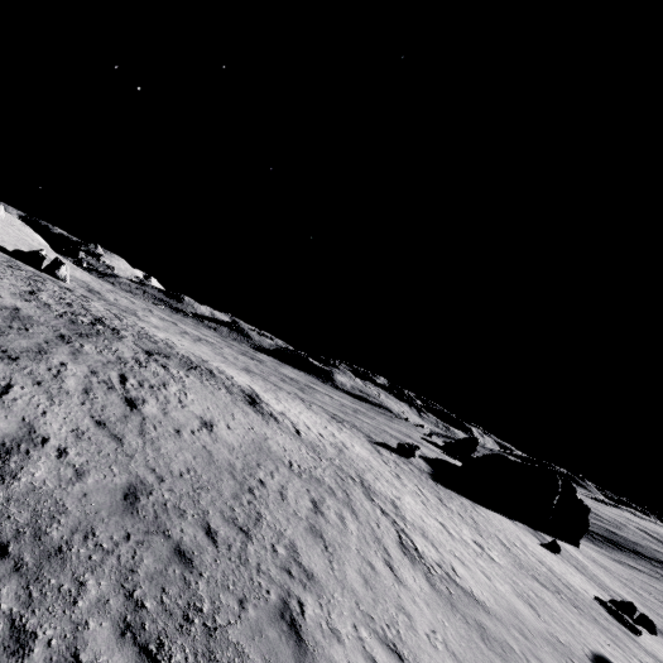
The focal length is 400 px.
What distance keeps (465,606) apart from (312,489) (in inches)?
252

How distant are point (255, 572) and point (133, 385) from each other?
8707 mm

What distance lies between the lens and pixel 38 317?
16.3 metres

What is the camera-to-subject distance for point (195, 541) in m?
8.55

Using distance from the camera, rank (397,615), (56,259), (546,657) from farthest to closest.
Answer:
(56,259) > (546,657) > (397,615)

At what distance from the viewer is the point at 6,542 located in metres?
6.09

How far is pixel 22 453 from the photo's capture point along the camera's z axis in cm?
789

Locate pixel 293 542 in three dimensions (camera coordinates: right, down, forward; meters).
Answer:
(-1.05, 5.60, 10.89)

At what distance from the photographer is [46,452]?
27.3ft

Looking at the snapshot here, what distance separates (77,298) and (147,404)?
18355 mm

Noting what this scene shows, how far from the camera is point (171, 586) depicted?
7125 millimetres

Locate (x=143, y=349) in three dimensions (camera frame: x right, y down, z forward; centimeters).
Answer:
(-1021, 98, 2120)

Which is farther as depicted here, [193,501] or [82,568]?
[193,501]

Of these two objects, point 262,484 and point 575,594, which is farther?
point 575,594

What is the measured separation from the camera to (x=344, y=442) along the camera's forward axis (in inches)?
1132

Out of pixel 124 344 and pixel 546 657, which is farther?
pixel 124 344

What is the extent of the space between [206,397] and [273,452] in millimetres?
4342

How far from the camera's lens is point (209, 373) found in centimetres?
2468

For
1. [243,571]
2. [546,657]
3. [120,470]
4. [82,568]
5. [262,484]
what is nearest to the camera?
[82,568]

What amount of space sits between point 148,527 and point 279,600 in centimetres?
307

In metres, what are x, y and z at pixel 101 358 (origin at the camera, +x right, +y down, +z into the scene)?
(-9.21, 1.08, 15.58)

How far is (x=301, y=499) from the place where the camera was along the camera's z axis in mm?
13833

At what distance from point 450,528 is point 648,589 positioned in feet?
177
